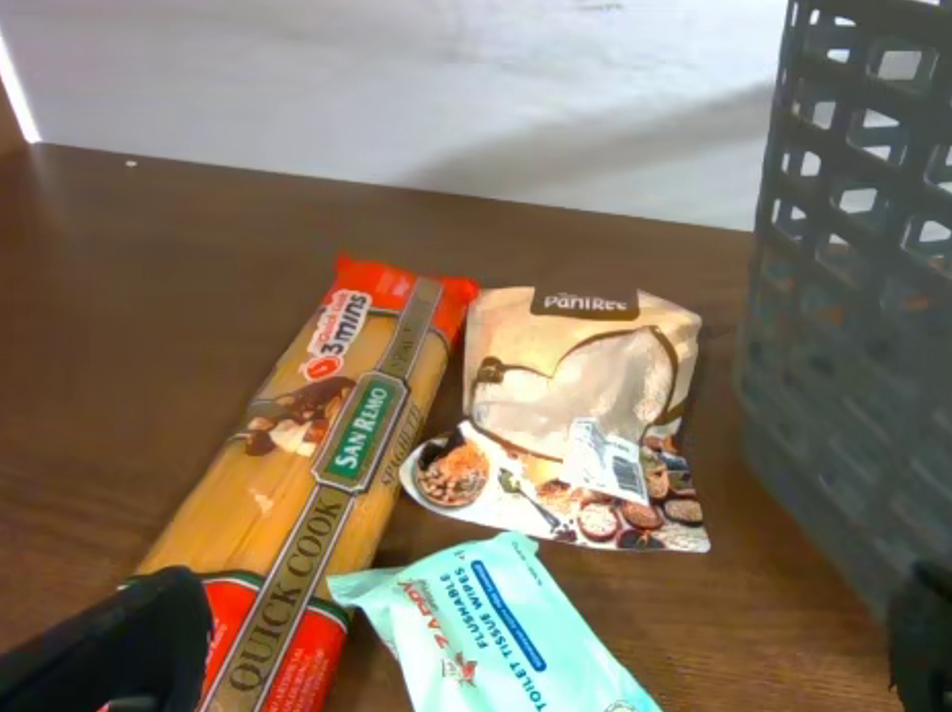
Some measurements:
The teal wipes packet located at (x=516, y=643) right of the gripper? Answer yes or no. No
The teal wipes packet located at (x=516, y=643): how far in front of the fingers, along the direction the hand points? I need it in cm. 9.4 cm
